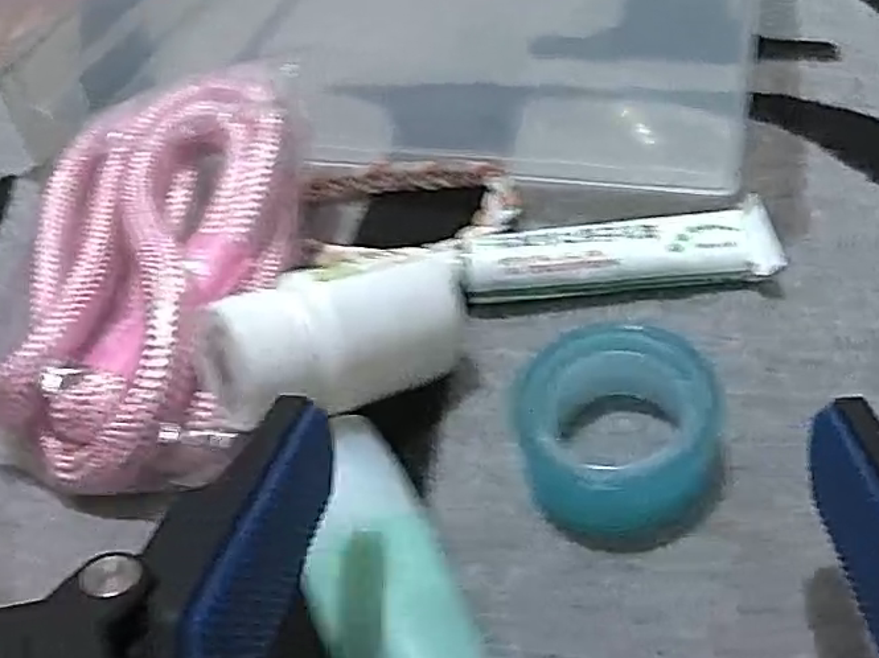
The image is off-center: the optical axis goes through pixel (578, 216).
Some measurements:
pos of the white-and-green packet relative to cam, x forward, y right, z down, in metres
[0.185, 0.014, 0.009]
